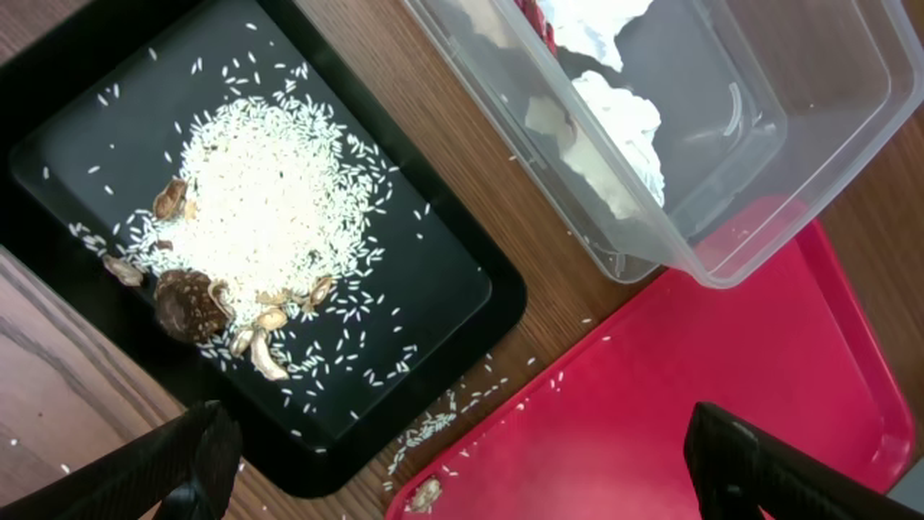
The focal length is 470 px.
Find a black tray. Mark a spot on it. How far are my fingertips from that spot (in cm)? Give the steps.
Where the fingertips would meet: at (457, 427), depth ≈ 9.5 cm
Black tray: at (443, 276), depth ≈ 31.5 cm
Forward = object depth − fingertip depth = 31.5 − 9.5 = 22.0 cm
Right of the fingertips ≈ -1.2 cm
Down from the fingertips ≈ -2.3 cm
Total distance = √(forward² + right² + down²) = √(22.0² + (-1.2)² + (-2.3)²) = 22.2 cm
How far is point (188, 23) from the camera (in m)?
0.266
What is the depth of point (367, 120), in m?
0.289
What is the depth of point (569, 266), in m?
0.337
